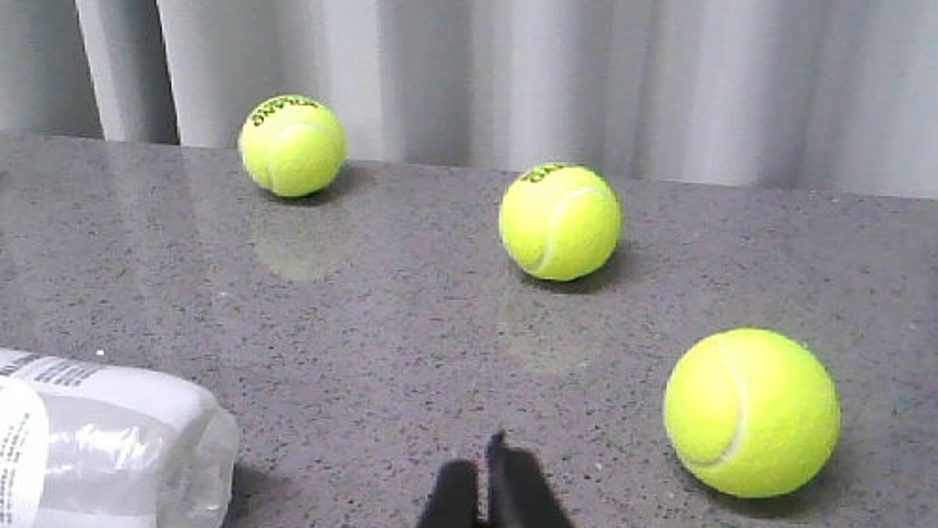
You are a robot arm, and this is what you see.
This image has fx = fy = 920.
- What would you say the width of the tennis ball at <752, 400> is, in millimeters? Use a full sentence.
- The width of the tennis ball at <752, 400> is 65 mm.
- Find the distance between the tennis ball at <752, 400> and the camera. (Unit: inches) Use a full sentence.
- The distance from the camera to the tennis ball at <752, 400> is 13.5 in.
